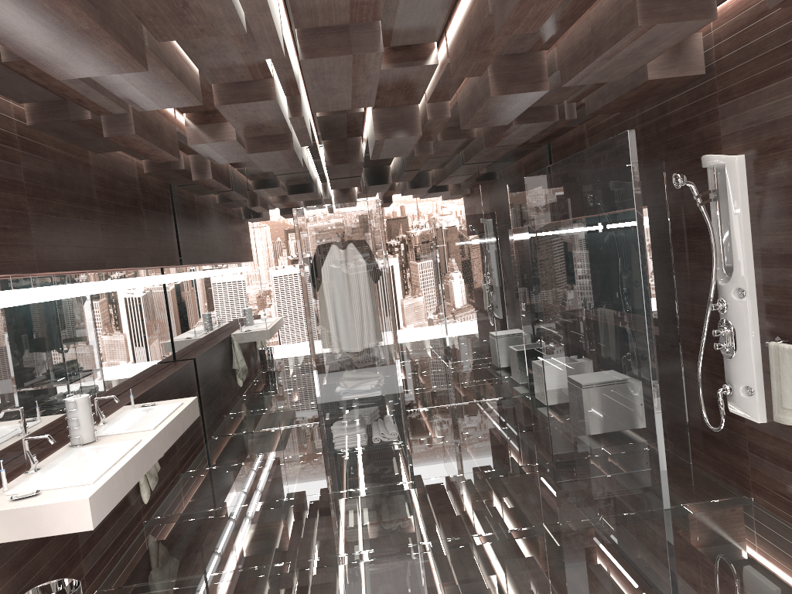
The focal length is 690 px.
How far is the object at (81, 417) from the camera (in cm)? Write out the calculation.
Opposite edges: (76, 394), (82, 444)
Real size ≈ 26.9 cm
Size in pixels = √((82 − 76)² + (444 − 394)²) = 50 px
Distance = focal length × real size ÷ size in pixels = 690 × 26.9 ÷ 50 = 371.2 cm
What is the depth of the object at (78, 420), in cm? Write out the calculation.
Opposite edges: (76, 394), (82, 445)
Real size ≈ 26.8 cm
Size in pixels = √((82 − 76)² + (445 − 394)²) = 51 px
Distance = focal length × real size ÷ size in pixels = 690 × 26.8 ÷ 51 = 362.6 cm
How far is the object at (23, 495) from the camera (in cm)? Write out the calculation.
Opposite edges: (10, 497), (39, 492)
Real size ≈ 12.0 cm
Size in pixels = √((39 − 10)² + (497 − 492)²) = 29 px
Distance = focal length × real size ÷ size in pixels = 690 × 12.0 ÷ 29 = 285.5 cm
